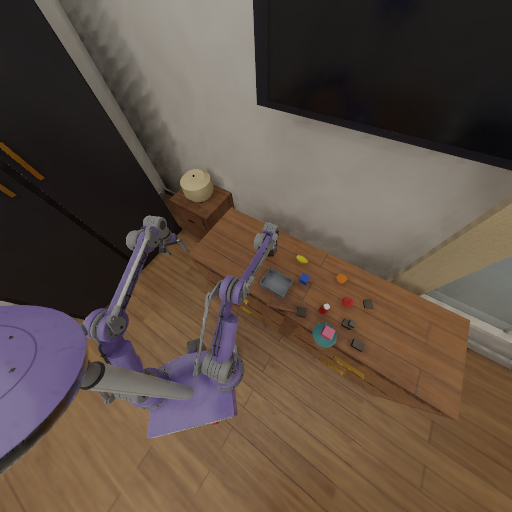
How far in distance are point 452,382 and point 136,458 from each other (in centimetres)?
204.3

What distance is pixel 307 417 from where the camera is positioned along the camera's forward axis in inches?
56.84

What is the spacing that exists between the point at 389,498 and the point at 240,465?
38.51 inches

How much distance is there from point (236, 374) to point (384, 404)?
1.375 metres

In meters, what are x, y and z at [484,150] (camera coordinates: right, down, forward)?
(0.745, -0.344, 0.622)

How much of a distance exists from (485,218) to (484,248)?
15.7 centimetres

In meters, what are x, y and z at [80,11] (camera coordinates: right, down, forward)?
(-1.155, -1.608, 1.256)

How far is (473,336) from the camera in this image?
60.50 inches

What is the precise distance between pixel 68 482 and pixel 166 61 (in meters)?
2.899

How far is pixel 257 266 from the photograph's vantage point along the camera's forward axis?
75.3 cm

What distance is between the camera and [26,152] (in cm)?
103.5

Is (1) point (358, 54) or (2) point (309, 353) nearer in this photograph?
(1) point (358, 54)

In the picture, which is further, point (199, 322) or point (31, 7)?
point (199, 322)

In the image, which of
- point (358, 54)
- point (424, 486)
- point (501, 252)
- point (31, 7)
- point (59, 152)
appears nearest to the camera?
point (358, 54)

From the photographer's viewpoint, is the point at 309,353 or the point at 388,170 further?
the point at 309,353

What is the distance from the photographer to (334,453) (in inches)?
52.82

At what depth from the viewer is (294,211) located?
1582mm

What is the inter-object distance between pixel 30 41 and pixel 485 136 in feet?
6.254

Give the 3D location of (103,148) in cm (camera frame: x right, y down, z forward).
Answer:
(-104.9, -73.9, 131.3)

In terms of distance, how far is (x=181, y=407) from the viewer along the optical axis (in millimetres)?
854

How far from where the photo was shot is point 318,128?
39.25 inches

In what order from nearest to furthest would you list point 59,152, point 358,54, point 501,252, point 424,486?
point 358,54 → point 501,252 → point 59,152 → point 424,486

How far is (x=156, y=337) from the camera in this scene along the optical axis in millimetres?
1775
